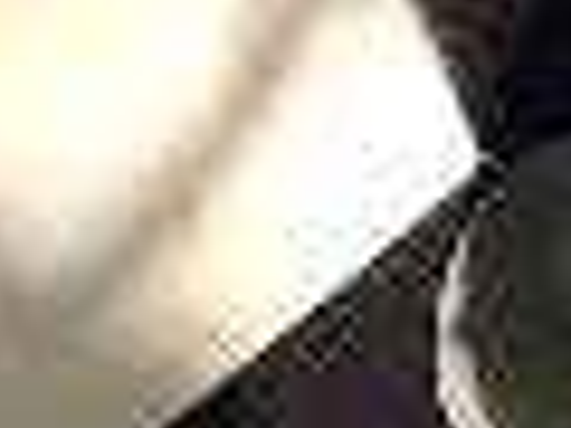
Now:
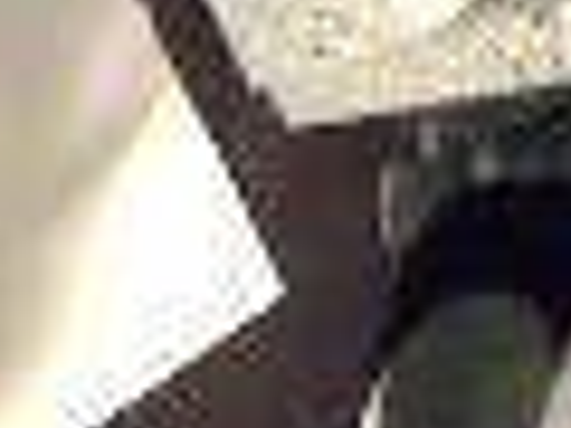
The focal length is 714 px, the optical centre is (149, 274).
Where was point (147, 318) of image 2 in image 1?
[299, 222]
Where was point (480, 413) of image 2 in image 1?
[559, 261]
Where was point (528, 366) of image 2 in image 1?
out of view
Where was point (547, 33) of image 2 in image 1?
out of view
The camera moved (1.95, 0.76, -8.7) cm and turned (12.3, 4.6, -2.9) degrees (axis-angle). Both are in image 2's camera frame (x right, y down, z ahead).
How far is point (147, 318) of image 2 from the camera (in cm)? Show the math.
Same point in image 1: (299, 222)
Lens distortion: small
Without the rotation = (299, 222) rotated by (-12.3, -4.6, 2.9) degrees = (239, 382)
Disparity in x = 239 - 147 = 92 px
Pixels from centre = 239 - 149 = 90 px
Depth = (focal length × move right - pixels from centre × move ahead) / disparity = (714 × 1.95 - 90 × (-8.7)) / 92 = (1392.3 - (-783)) / 92 = 2175.3 / 92 = 23.6 cm
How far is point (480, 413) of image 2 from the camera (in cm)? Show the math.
Same point in image 1: (559, 261)
Lens distortion: too large to triangulate
Depth by eye ≈ 135.6 cm
